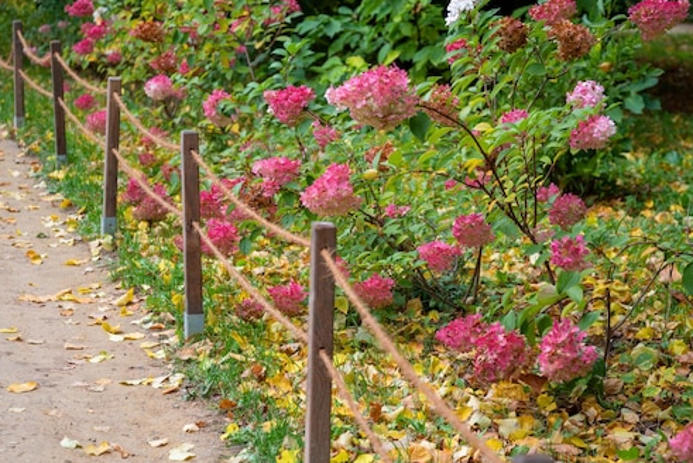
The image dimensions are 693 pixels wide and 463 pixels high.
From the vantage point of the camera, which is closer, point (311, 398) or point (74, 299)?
point (311, 398)

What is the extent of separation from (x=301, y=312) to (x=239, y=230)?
4.31ft

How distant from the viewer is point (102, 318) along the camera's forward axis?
6467 millimetres

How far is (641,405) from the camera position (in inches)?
201

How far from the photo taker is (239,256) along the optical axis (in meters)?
7.18

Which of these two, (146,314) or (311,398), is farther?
(146,314)

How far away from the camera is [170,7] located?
967cm

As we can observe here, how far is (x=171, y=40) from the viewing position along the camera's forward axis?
9.47m

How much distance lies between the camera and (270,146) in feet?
25.8

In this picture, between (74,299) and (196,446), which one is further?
(74,299)

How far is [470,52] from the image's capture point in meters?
5.44

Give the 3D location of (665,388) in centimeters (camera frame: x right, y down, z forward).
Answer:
(147, 73, 522)

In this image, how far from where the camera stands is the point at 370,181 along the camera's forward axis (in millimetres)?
5782

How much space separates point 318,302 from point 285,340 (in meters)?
1.91

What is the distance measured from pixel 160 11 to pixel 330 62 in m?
3.06

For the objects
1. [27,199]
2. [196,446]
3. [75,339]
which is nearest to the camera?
[196,446]

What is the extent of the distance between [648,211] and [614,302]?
96.2 inches

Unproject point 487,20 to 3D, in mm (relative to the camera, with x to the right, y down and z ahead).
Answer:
(692, -1034, 5525)

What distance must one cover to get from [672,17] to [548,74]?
0.78 metres

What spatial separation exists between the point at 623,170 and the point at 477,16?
451 cm

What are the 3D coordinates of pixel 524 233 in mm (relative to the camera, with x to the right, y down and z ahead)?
(816, 10, 5181)

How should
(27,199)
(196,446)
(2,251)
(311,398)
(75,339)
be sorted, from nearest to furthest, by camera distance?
(311,398), (196,446), (75,339), (2,251), (27,199)

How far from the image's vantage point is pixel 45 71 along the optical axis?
14.9m
